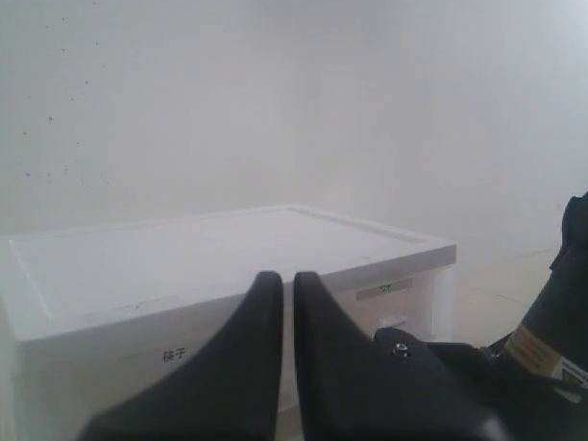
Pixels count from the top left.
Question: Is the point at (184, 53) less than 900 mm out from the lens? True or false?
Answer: true

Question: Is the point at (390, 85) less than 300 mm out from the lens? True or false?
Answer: false

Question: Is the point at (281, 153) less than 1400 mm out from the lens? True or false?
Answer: true

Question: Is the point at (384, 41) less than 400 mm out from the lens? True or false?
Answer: false

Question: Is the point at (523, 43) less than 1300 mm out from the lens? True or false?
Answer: true

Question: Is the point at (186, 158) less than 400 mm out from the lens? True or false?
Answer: false

